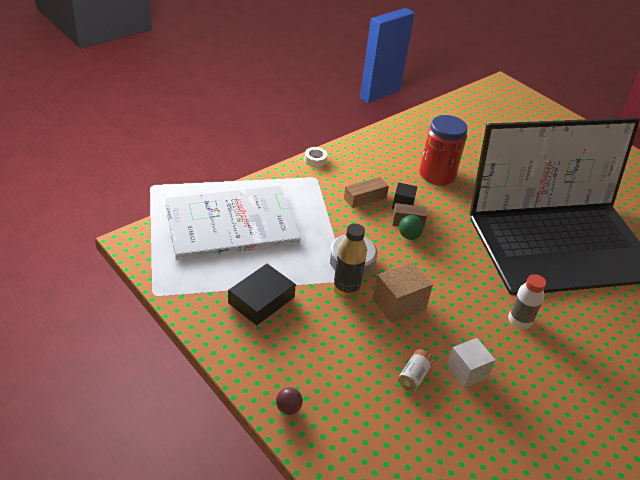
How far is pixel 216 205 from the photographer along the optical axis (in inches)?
52.79

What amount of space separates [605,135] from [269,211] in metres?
0.668

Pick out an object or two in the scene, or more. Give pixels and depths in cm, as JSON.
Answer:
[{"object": "box", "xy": [261, 294], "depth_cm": 115.5}]

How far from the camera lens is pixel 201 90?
3004 millimetres

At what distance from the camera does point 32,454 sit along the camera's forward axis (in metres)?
1.714

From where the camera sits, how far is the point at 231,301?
3.835ft

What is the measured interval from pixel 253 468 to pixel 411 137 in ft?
2.946

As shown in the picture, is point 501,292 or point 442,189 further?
point 442,189

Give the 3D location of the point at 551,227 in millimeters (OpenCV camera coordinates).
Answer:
(459, -25, 1382)

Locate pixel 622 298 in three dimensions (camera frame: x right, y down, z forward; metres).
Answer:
(0.551, 0.107, 1.271)

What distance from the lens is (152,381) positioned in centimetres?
189.9

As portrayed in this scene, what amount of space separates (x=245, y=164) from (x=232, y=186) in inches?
49.28

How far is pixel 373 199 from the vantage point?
1408mm

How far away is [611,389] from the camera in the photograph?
1117 millimetres

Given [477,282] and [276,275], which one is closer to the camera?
[276,275]

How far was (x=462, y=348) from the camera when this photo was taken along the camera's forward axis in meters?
1.091

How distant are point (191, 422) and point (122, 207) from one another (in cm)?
90.3

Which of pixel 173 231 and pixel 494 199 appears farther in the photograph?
pixel 494 199
